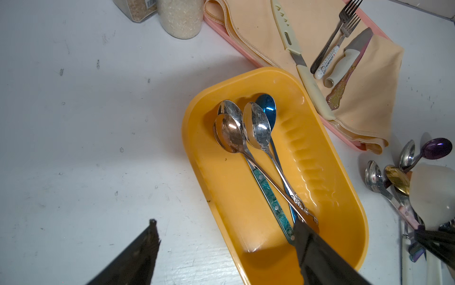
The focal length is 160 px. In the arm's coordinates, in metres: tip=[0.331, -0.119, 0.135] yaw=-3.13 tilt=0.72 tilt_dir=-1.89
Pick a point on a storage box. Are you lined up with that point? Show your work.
Storage box: at (221, 197)
Where the gripper would land if lowered straight down: (208, 208)
Error right in the image ≈ 0.027 m
Error up in the image ≈ 0.001 m
Image right, in the arm's axes = (cos(yaw), sin(yaw)) = (cos(-3.13), sin(-3.13)) = (-1.000, -0.012)
Image up, in the arm's axes = (-sin(yaw), cos(yaw)) = (0.012, -1.000)
Move = error right * image right + error up * image up = 0.027 * (-1.000, -0.012) + 0.001 * (0.012, -1.000) = (-0.027, -0.001) m
New position = tip + move = (0.331, -0.119) + (-0.027, -0.001) = (0.304, -0.120) m
Length of the move = sqrt((-0.027)^2 + (-0.001)^2) = 0.027 m
Lined up (within 0.02 m)? 0.027 >= 0.02, so no
